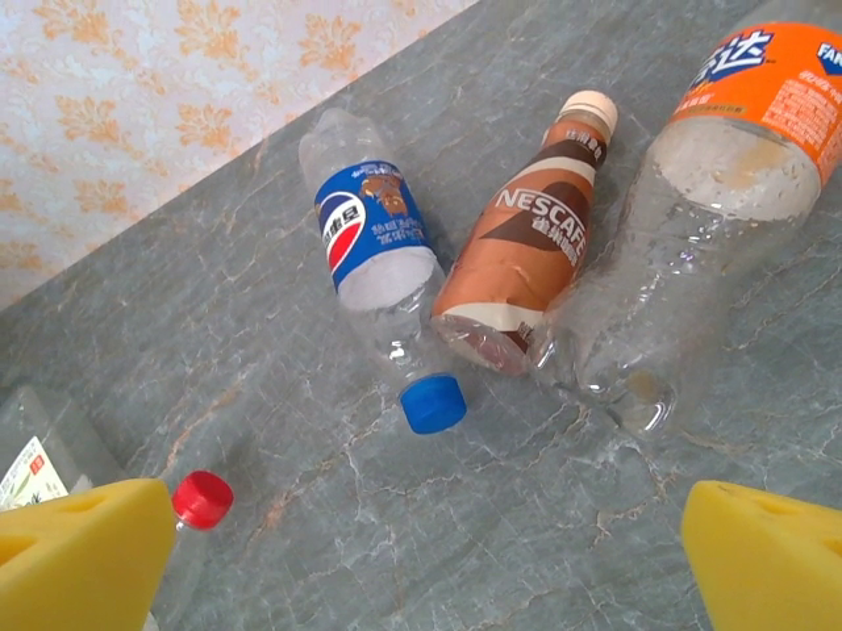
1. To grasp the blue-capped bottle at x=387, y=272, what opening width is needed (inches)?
2.3 inches
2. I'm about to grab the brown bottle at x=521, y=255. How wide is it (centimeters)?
5.3 centimeters
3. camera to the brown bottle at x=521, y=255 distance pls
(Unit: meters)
0.234 meters
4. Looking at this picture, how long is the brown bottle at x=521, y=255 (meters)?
0.165 meters
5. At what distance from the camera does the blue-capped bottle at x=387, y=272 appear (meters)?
0.276 meters
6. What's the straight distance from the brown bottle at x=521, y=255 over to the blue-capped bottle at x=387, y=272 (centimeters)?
7.7 centimeters
